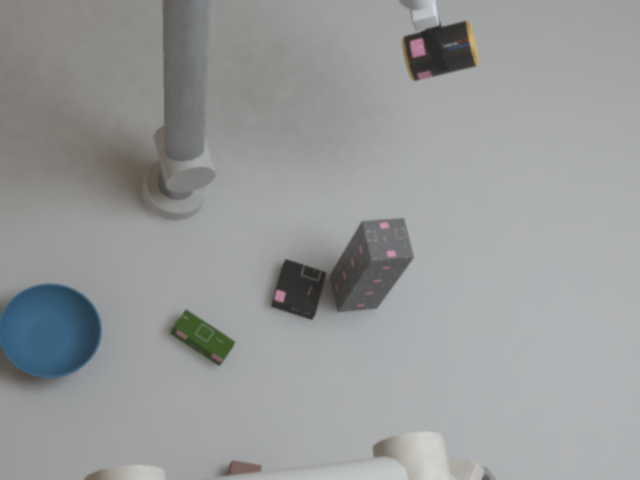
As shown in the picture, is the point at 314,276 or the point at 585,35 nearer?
the point at 314,276

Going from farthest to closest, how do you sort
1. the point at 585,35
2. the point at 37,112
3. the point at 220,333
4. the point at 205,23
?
the point at 585,35 > the point at 37,112 > the point at 220,333 > the point at 205,23

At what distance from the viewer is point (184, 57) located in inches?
64.62

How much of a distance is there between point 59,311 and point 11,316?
7.9 cm

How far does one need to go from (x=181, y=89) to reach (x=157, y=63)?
1.616 ft

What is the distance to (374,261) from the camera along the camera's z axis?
1873 mm

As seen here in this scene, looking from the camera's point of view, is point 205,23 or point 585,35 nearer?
point 205,23

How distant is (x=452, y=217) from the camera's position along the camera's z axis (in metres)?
2.195

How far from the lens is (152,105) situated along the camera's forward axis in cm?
214.5

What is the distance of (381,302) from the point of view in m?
2.047

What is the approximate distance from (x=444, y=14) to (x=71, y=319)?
1.011 meters

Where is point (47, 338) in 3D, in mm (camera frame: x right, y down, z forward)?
(-436, 158, 1896)

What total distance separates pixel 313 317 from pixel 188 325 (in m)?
0.220

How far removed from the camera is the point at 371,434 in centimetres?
196.3

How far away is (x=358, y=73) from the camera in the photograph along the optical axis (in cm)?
229.2

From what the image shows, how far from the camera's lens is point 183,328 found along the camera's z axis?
6.345 ft

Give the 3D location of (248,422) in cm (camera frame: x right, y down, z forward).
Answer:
(-11.6, 29.6, 192.0)
